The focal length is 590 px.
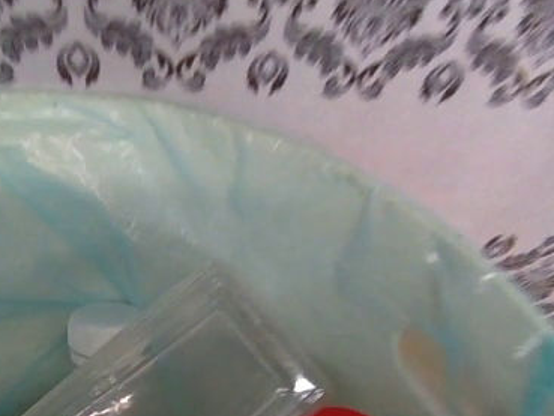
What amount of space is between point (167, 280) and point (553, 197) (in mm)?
161

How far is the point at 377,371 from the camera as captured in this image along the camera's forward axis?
0.629 ft

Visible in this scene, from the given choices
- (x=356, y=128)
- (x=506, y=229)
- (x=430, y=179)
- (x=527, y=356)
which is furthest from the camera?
(x=506, y=229)

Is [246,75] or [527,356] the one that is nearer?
[527,356]

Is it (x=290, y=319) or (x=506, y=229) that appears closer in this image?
(x=290, y=319)

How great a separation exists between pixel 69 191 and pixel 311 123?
0.086 metres

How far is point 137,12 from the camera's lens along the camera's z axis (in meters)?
0.172

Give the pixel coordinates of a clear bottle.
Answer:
(177,404)

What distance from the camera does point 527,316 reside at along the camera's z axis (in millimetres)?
155

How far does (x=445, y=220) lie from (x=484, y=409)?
10.5 centimetres

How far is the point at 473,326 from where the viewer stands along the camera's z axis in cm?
16.5

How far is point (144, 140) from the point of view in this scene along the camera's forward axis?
0.187 metres

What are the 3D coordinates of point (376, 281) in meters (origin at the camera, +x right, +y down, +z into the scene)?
(0.029, 0.022, 0.183)

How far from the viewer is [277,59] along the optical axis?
0.627ft

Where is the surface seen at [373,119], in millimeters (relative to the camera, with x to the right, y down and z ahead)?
(33, -30, 214)

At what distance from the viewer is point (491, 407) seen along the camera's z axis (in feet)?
0.535

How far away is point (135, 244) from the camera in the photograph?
8.04 inches

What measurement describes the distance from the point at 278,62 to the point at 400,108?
4.8cm
